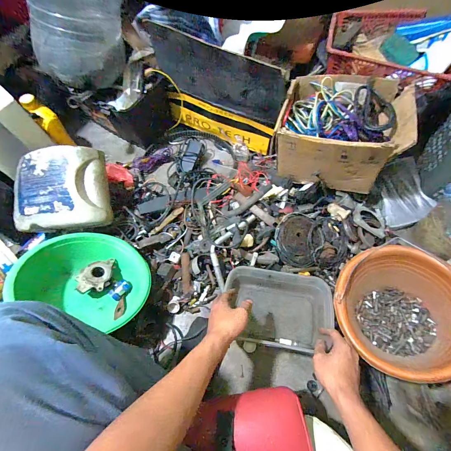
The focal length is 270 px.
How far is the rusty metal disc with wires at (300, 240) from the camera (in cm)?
68.7
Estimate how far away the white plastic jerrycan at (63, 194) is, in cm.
68.6
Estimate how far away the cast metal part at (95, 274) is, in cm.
66.5
